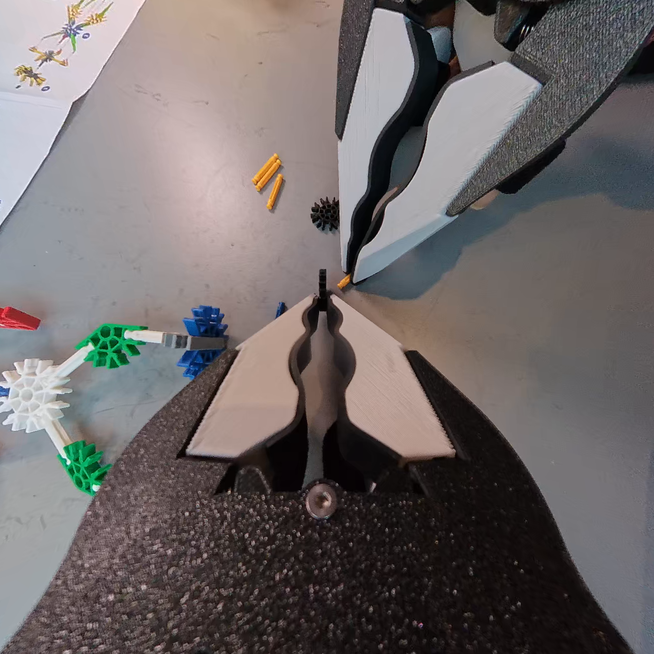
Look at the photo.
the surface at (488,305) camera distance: 16 cm
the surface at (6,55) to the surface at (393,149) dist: 36 cm
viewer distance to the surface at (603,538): 12 cm
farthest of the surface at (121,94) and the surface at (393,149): The surface at (121,94)
